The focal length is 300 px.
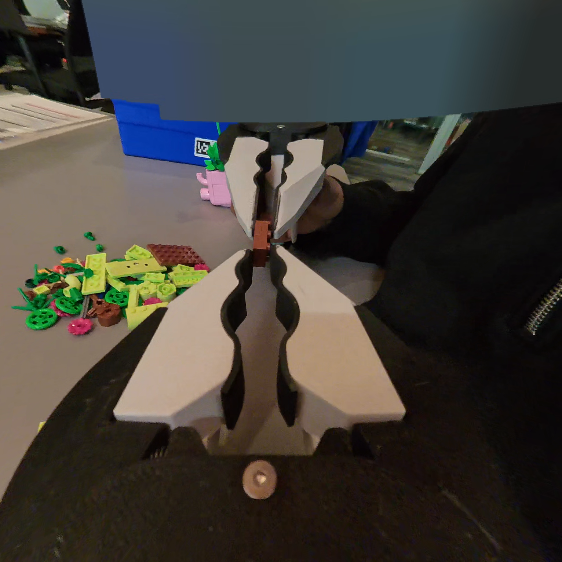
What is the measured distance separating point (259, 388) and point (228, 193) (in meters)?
0.269

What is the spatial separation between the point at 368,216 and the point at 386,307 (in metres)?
0.131

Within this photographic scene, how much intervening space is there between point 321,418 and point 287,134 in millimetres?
207

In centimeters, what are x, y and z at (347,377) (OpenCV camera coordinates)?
(1.6, 2.3, 7.4)

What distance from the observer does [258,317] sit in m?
0.259

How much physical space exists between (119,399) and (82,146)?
1.802ft

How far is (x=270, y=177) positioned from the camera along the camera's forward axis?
235 mm

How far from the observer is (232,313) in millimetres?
96

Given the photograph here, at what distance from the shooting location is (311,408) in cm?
6.9

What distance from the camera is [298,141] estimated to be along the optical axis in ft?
0.684

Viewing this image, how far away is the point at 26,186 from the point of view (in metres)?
0.334

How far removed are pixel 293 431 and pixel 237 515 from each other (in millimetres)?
156

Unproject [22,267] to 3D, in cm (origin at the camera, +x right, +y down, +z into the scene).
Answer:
(-22.2, -1.2, 23.9)

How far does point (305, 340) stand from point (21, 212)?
1.197 feet

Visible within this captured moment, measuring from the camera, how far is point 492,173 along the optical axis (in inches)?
8.64

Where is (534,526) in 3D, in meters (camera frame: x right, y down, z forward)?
(0.098, 0.096, 0.123)

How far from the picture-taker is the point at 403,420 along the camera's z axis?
0.215 feet

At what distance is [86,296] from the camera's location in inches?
8.74
